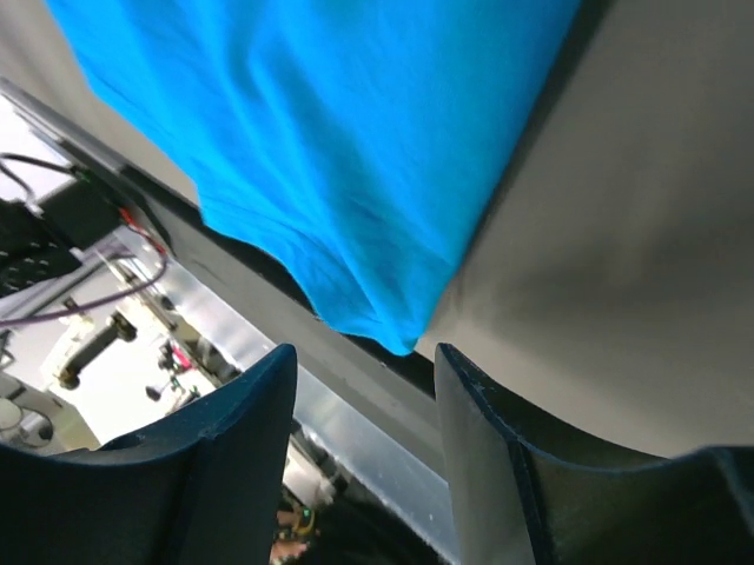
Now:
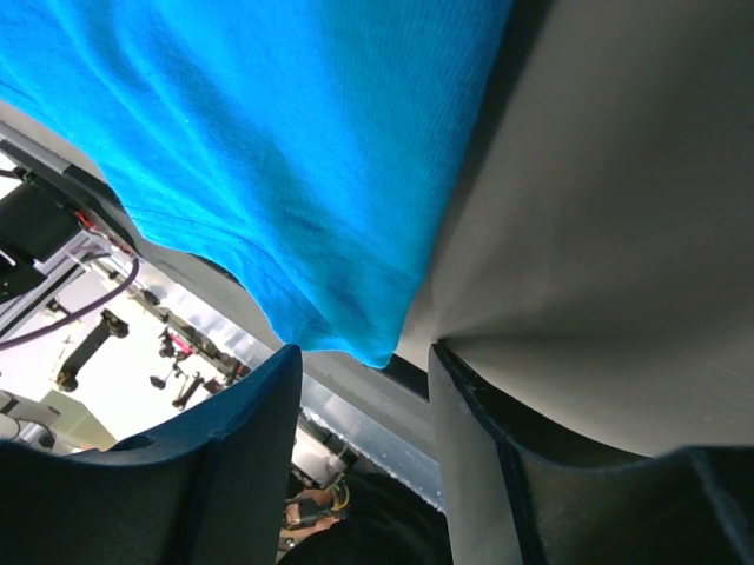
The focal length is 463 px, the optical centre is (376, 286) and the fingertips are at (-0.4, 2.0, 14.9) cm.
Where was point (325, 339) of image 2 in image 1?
[362, 322]
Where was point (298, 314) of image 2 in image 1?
[341, 299]
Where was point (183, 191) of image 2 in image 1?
[255, 185]
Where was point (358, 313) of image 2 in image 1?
[397, 296]
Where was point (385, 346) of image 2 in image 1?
[416, 330]
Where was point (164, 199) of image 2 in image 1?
[235, 191]
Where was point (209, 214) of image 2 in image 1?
[272, 208]
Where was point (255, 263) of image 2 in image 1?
[305, 253]
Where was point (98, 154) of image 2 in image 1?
[190, 148]
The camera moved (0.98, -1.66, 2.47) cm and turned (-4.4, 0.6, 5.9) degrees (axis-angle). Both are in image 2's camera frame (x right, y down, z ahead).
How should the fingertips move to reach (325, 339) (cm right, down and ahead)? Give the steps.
In image 1: (362, 322)
Lens distortion: small
Without the rotation = (362, 322) rotated by (4.4, -0.6, -5.9) degrees = (359, 288)
Disparity in y = 288 - 339 = -51 px
Pixels from centre = 288 - 286 = 2 px
Depth = (focal length * move down - pixels from centre * move ahead) / disparity = (463 * (-1.66) - 2 * 2.47) / (-51) = (-768.58 - 4.94) / (-51) = -773.52 / (-51) = 15.2 cm
Right of the camera = (x - centre x) * depth / focal length = (325 - 376) * 15.2 / 463 = -1.7 cm
Down from the camera = (y - centre y) * depth / focal length = (339 - 286) * 15.2 / 463 = 1.7 cm
From the fingertips = (right, down, depth) - fingertips = (-1.7, 1.7, 15.2) - (-0.4, 2.0, 14.9) = (-1.3, -0.3, 0.3) cm
Is that point where the fingertips would close? yes
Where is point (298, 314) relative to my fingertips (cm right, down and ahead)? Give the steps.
In image 1: (341, 299)
Lens distortion: small
Without the rotation = (341, 299) rotated by (4.4, -0.6, -5.9) degrees = (336, 267)
Disparity in y = 267 - 314 = -47 px
Pixels from centre = 267 - 286 = -19 px
Depth = (focal length * move down - pixels from centre * move ahead) / disparity = (463 * (-1.66) - (-19) * 2.47) / (-47) = (-768.58 - (-46.93)) / (-47) = -721.65 / (-47) = 15.4 cm
Right of the camera = (x - centre x) * depth / focal length = (298 - 376) * 15.4 / 463 = -2.6 cm
Down from the camera = (y - centre y) * depth / focal length = (314 - 286) * 15.4 / 463 = 0.9 cm
From the fingertips = (right, down, depth) - fingertips = (-2.6, 0.9, 15.4) - (-0.4, 2.0, 14.9) = (-2.2, -1.1, 0.5) cm
Is that point where the fingertips would close? maybe
